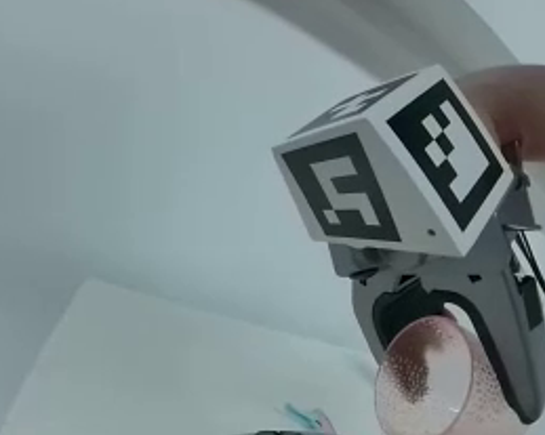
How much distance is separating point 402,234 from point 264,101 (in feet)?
1.678

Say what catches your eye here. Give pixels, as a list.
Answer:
- cup (440, 383)

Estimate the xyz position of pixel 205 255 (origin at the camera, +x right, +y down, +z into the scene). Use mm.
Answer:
(-131, 72, 608)

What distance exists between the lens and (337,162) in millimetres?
134

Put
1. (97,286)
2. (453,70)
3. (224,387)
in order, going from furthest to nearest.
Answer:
(453,70) → (97,286) → (224,387)

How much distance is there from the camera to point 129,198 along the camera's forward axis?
553 mm

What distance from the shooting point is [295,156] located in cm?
15.3

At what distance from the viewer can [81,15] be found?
477 millimetres

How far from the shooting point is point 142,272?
0.582m

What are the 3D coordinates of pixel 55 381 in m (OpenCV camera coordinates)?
(-0.237, 0.168, 0.274)

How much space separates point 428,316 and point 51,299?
651mm

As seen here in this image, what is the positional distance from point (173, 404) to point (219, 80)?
51.9 cm

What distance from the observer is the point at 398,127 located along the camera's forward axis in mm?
115

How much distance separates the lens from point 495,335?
133mm

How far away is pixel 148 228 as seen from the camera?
0.570 metres

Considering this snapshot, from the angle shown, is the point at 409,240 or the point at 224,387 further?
the point at 224,387

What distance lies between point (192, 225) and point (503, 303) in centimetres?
53.3

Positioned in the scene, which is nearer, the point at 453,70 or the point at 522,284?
the point at 522,284
